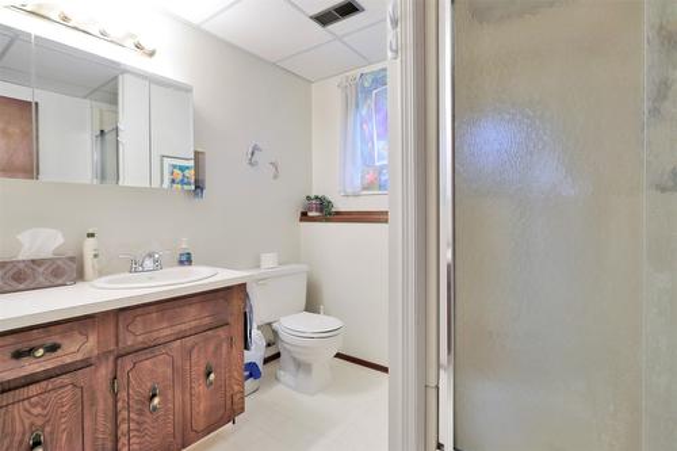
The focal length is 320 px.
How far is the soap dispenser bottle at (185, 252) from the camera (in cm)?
185.9
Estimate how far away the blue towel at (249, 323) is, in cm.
174.5
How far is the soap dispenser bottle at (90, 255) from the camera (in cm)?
150.0
